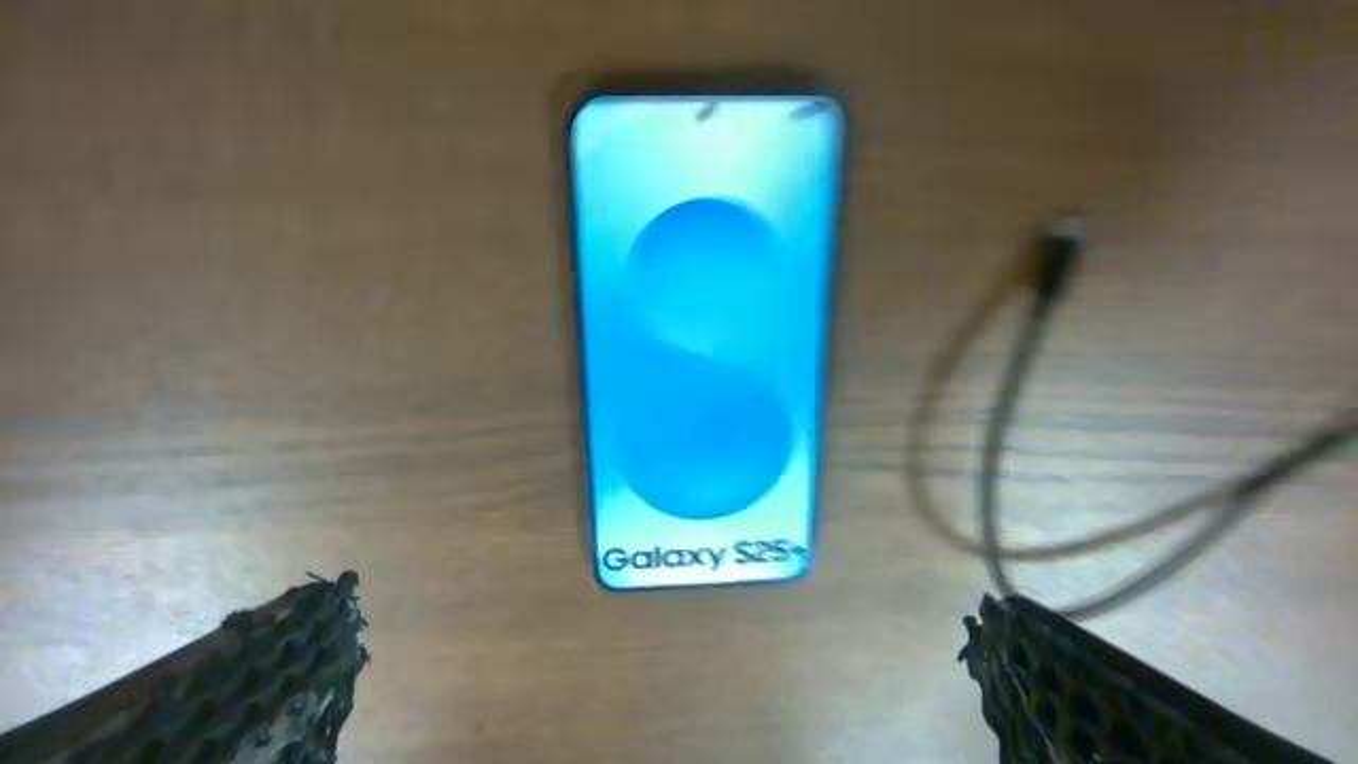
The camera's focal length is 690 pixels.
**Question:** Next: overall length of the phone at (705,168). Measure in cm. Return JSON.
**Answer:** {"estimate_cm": 15.6}

